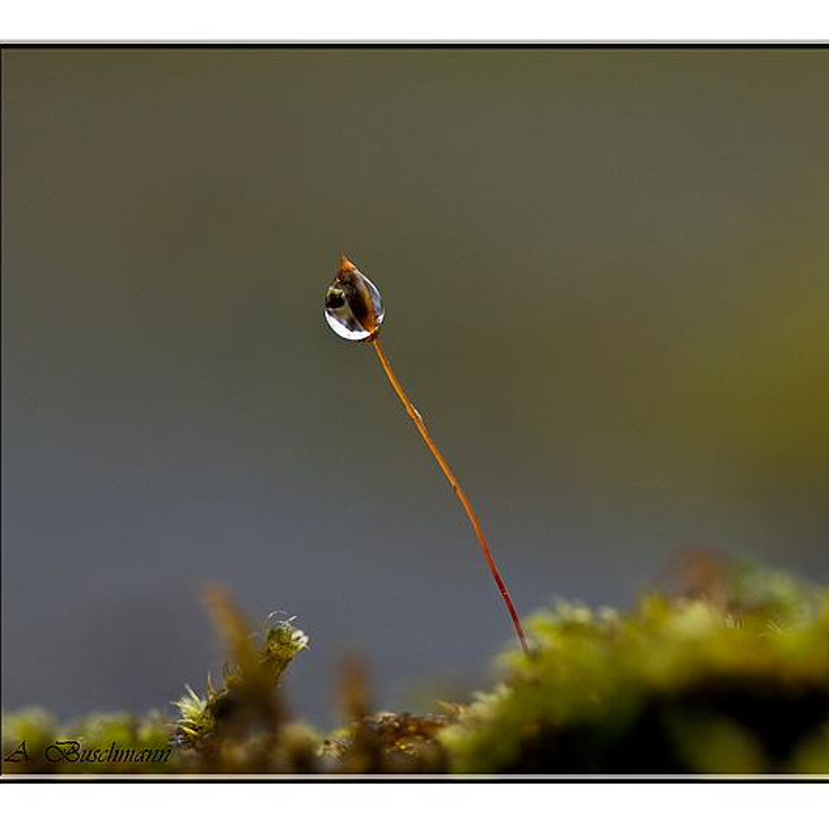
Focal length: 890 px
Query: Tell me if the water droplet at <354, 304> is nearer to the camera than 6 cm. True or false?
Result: True
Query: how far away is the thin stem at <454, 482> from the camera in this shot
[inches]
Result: Around 1.5 in.
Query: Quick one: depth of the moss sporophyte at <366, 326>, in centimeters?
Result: 3.8 cm from the camera.
